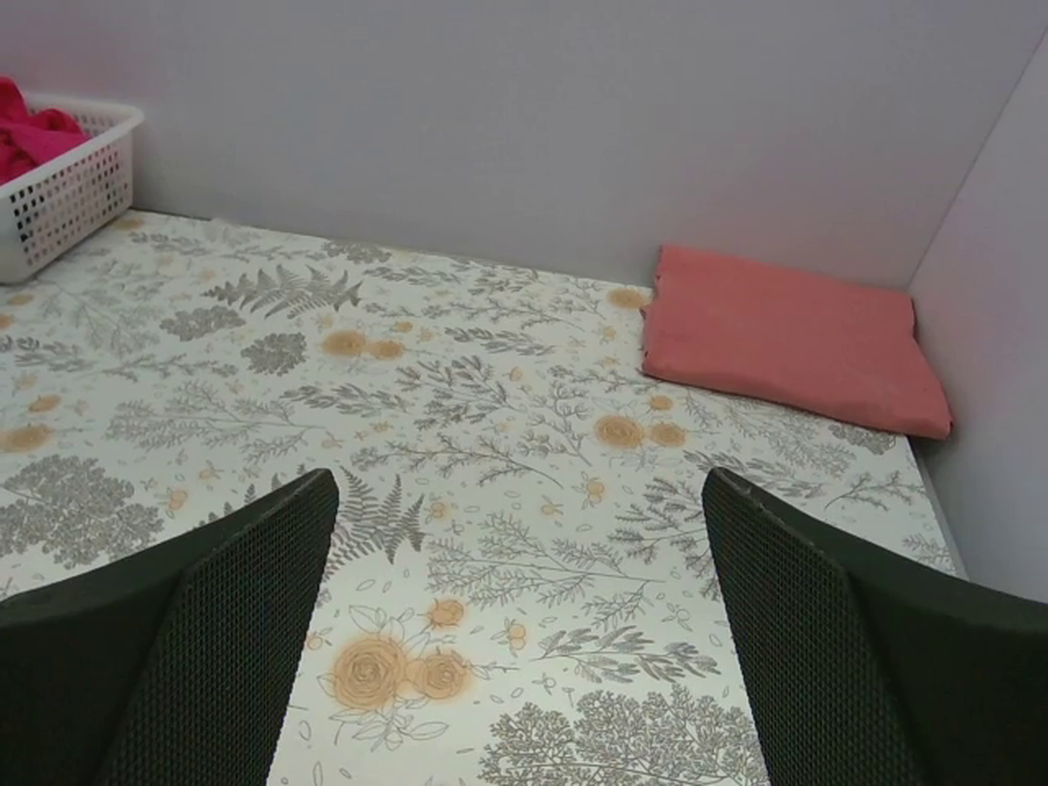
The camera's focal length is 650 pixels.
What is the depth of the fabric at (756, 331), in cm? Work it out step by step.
True size ~ 26.1 cm
Edges: (648, 308), (931, 370)
Size in the image = sqrt((931 - 648)**2 + (370 - 308)**2) = 290 px
Distance from the camera = focal length * true size / size in the image = 650 * 26.1 / 290 = 58.5 cm
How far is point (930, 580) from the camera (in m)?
0.083
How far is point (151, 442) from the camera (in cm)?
48.4
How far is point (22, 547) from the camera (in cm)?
41.0
